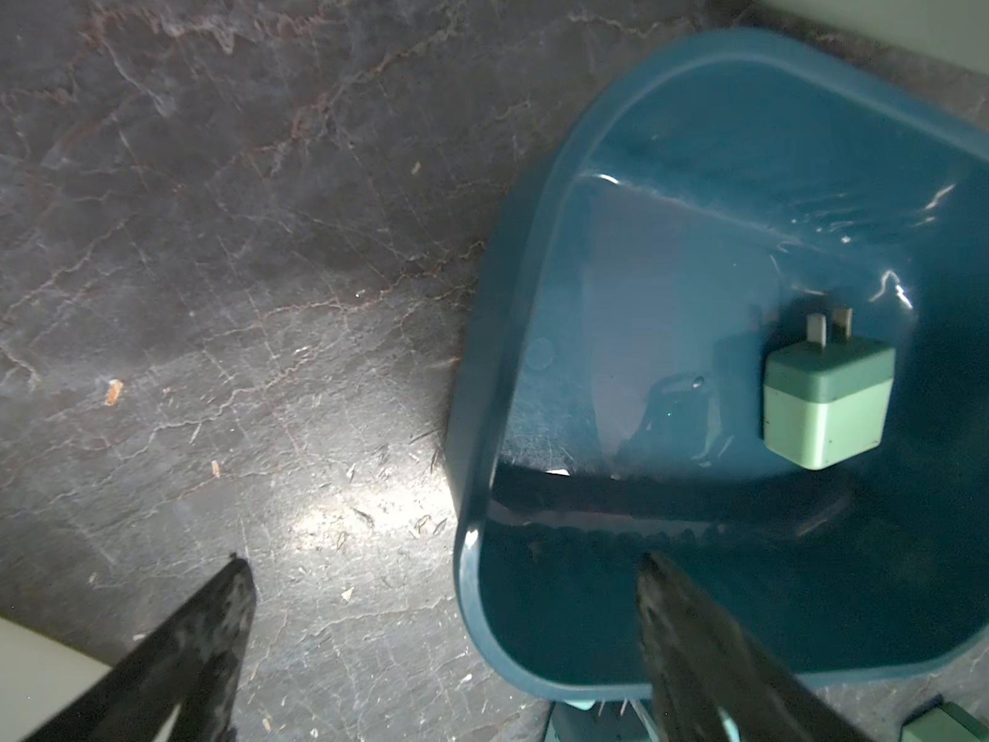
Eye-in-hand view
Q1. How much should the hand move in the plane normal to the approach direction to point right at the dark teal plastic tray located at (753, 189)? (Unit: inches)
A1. You'd move 4.6 in right and 2.8 in up.

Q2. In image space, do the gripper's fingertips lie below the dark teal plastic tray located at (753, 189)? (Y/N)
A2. Y.

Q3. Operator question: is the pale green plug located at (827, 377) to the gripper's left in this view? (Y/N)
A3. N.

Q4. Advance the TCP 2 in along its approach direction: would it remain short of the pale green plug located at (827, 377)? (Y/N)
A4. Y.

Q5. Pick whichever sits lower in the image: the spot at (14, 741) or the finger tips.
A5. In the image, the spot at (14, 741) appears lower than the finger tips.

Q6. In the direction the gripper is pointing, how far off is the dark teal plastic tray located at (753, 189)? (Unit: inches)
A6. Estimated 4.1 in.

